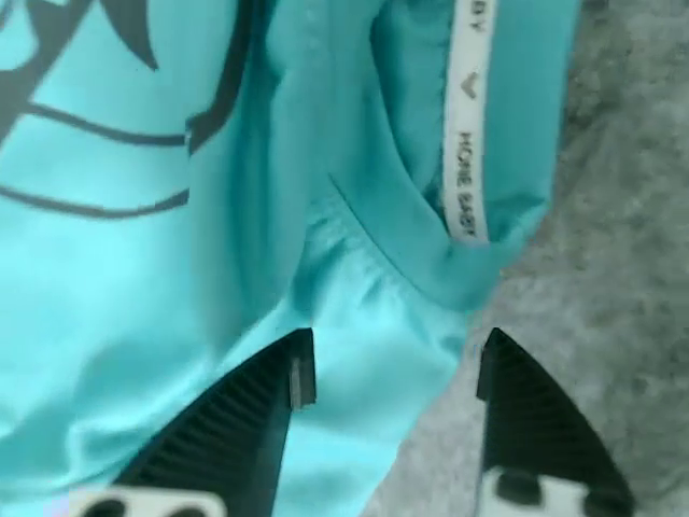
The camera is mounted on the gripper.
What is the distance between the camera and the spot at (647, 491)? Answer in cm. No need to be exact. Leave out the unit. 18
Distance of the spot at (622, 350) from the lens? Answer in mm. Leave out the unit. 147
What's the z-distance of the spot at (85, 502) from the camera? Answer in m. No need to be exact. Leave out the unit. 0.07
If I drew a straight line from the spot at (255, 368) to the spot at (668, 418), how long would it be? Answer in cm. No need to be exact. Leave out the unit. 14
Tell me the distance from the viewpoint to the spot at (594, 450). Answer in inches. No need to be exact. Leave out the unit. 3
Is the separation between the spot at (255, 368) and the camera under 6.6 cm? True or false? False.
